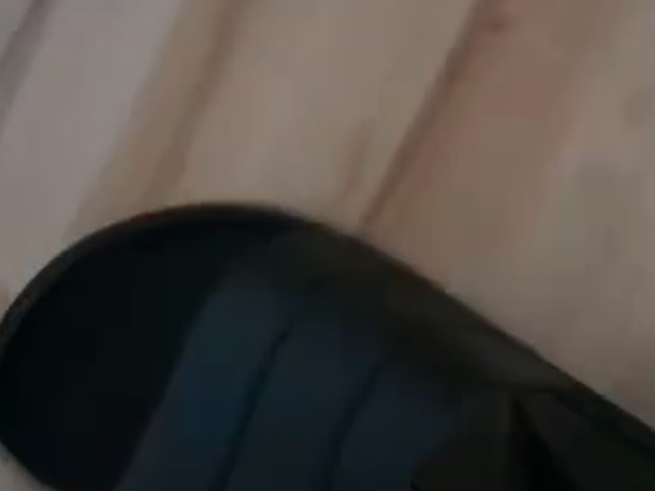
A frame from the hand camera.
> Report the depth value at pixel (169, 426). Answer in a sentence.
Its depth is about 18.5cm.
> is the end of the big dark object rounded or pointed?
it's rounded
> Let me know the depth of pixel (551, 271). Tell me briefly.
About 21.0cm from the camera.
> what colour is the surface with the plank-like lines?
it's a light brown, beige-ish colour.
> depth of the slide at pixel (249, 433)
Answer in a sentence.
The slide at pixel (249, 433) sits about 17.4cm away.
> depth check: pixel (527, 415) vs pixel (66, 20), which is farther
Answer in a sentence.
The more distant is pixel (66, 20).
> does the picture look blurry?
yes, the picture is pretty blurry.
